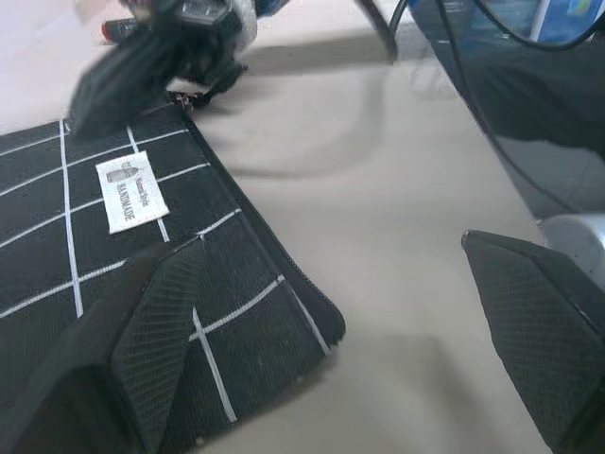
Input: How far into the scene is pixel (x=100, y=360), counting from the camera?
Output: Roughly 5.5 cm
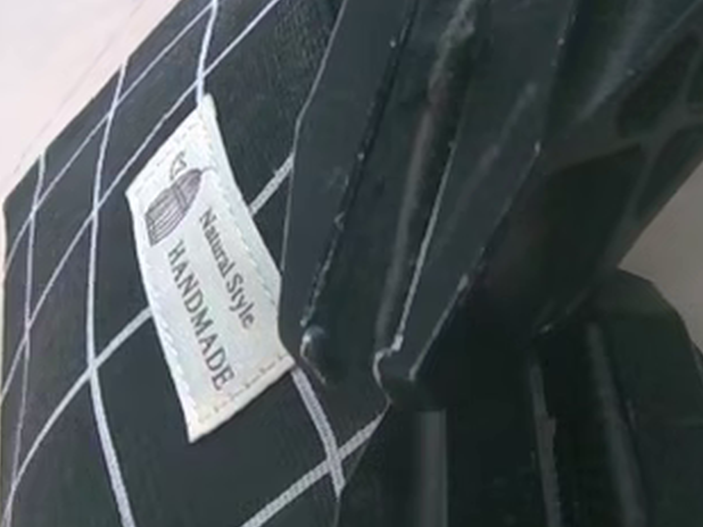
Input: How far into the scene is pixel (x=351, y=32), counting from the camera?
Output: Roughly 8.2 cm
